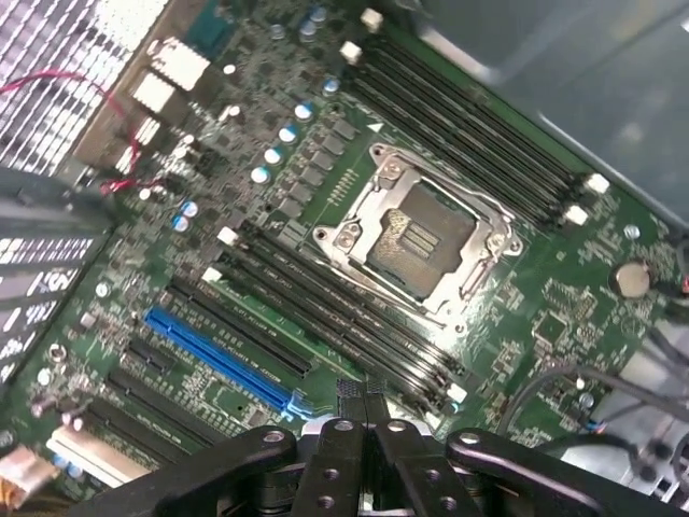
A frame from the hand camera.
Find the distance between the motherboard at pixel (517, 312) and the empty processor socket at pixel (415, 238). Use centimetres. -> 7.3 centimetres
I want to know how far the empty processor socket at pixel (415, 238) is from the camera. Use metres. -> 0.235 metres
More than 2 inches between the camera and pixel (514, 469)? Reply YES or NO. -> YES
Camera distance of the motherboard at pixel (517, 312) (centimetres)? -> 24.2 centimetres
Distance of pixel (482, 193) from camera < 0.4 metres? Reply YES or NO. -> YES
